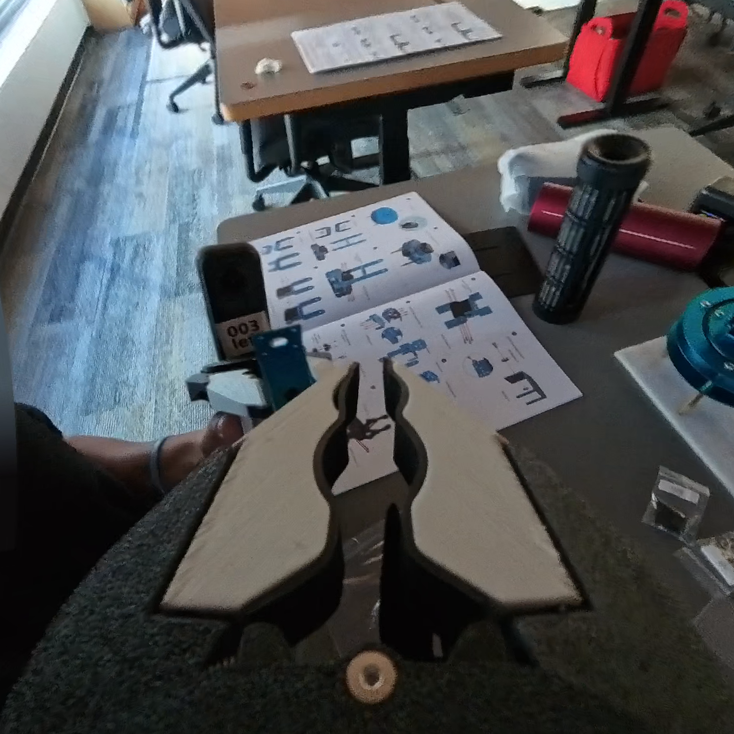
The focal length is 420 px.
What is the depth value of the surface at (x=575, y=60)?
2491 millimeters.
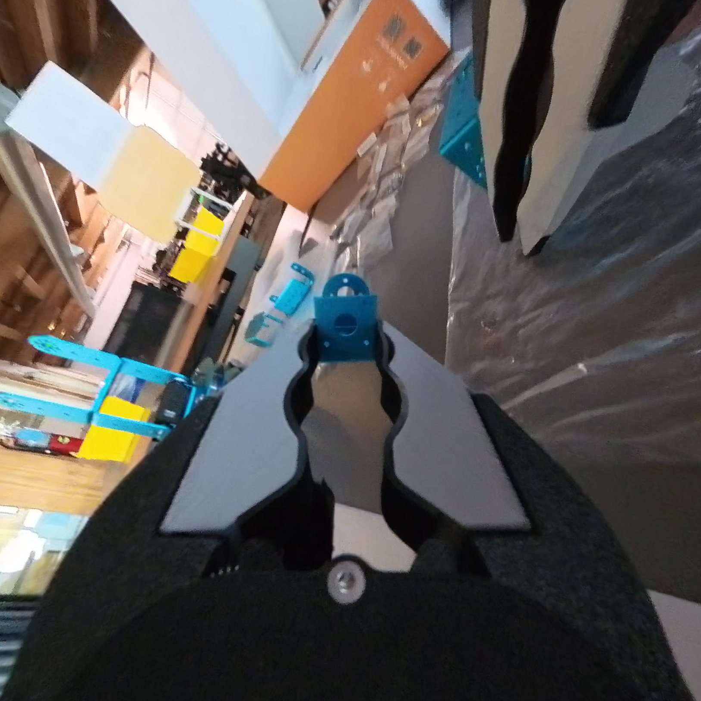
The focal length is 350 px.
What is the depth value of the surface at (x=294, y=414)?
97 millimeters.
